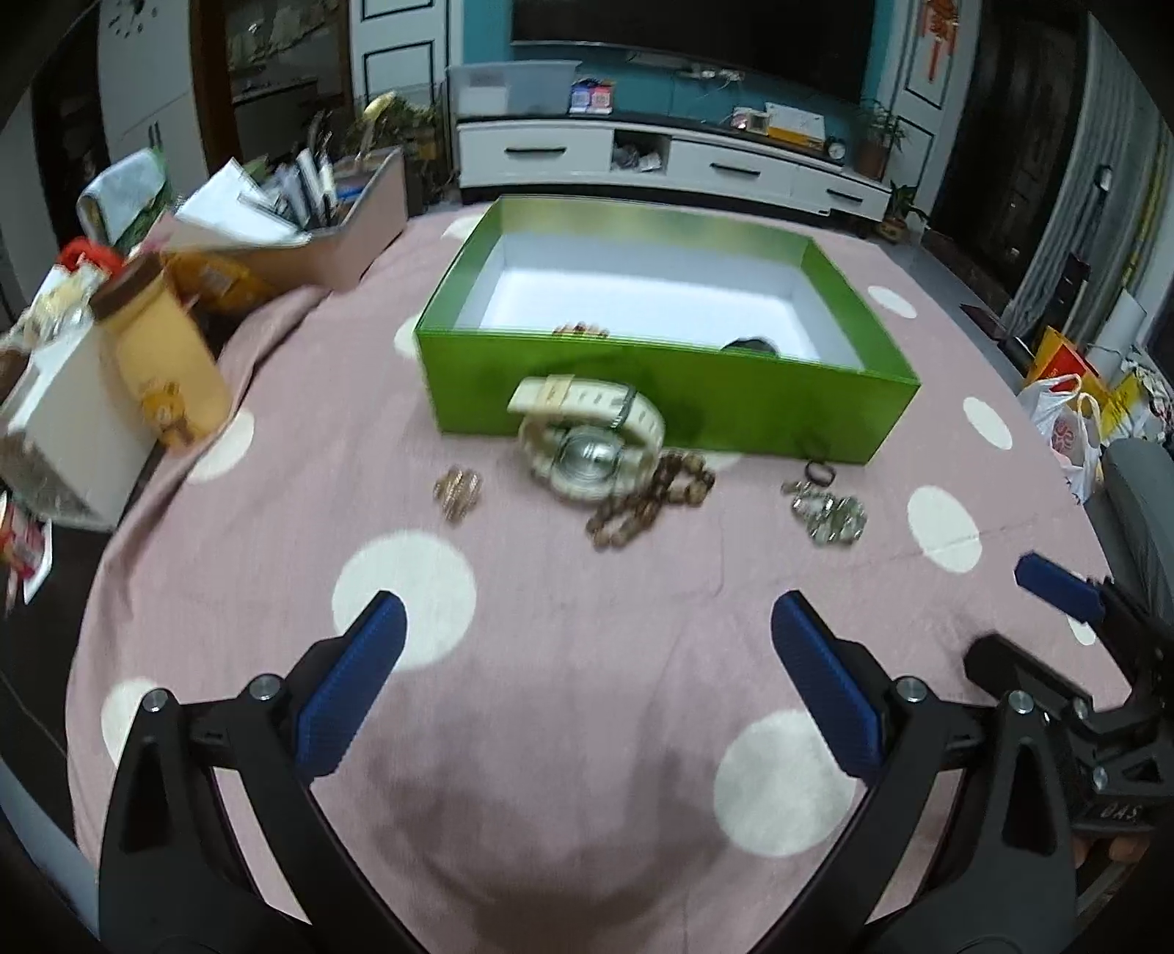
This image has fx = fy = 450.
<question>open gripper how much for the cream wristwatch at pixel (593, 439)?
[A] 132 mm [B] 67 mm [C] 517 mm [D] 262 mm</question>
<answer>B</answer>
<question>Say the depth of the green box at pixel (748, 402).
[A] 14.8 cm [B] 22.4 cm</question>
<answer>B</answer>
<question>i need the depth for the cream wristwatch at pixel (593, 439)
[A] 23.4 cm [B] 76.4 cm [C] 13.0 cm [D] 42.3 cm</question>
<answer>A</answer>
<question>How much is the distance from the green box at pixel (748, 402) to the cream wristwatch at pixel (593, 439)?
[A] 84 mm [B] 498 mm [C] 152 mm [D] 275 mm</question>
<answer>A</answer>
